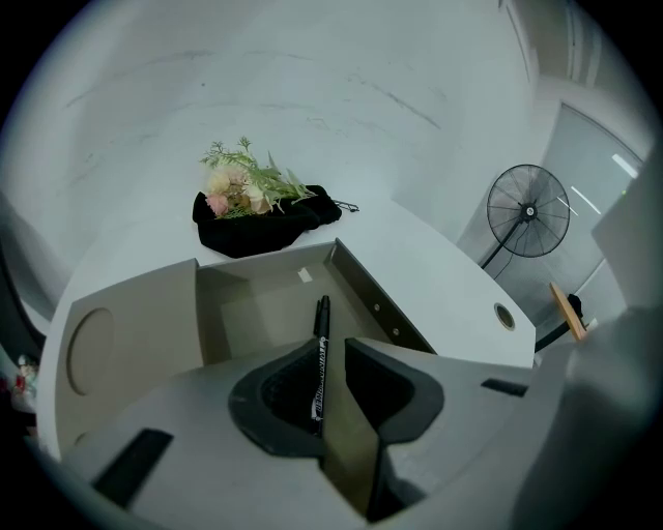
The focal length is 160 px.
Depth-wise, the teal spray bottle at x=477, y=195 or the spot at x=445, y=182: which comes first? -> Teal spray bottle not visible
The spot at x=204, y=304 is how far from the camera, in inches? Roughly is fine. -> 5 inches
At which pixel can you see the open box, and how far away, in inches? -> x=254, y=311, 6 inches
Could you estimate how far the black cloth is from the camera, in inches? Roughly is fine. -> 8 inches
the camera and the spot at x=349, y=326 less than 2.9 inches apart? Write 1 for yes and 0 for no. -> 0
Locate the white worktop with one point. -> x=435, y=264
